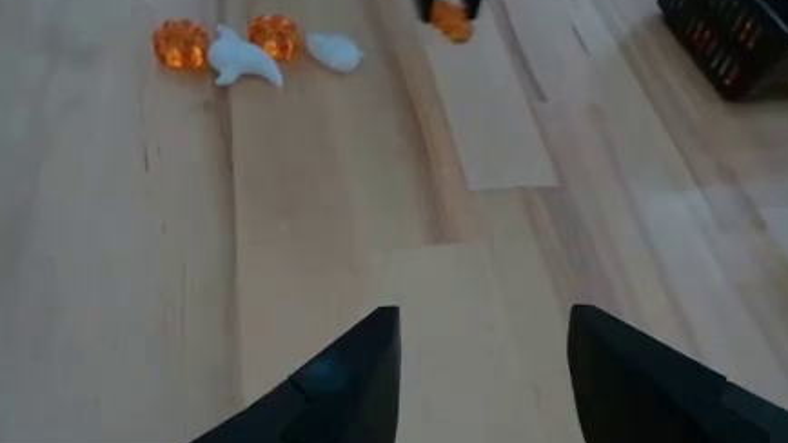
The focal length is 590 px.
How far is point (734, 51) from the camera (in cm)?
30.4
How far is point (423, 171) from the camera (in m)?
0.245
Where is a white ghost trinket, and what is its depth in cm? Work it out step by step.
Position in the image: (236, 60)
Edge pixels: (207, 54), (271, 56)
Size in the image = √((271 - 207)² + (56 - 54)²) = 64 px
Real size ≈ 2.6 cm
Distance from the camera = focal length × real size / size in the image = 590 × 2.6 / 64 = 24.0 cm
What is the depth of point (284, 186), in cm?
22.7
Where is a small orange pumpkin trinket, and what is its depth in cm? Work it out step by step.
Position in the image: (273, 33)
Edge pixels: (254, 19), (298, 50)
Size in the image = √((298 - 254)² + (50 - 19)²) = 54 px
Real size ≈ 2.4 cm
Distance from the camera = focal length × real size / size in the image = 590 × 2.4 / 54 = 26.2 cm
